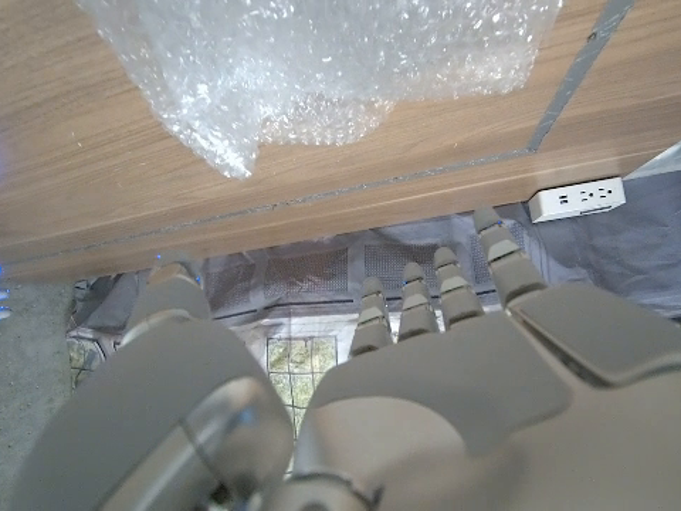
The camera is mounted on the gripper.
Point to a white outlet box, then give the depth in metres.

x=575, y=199, 0.54 m

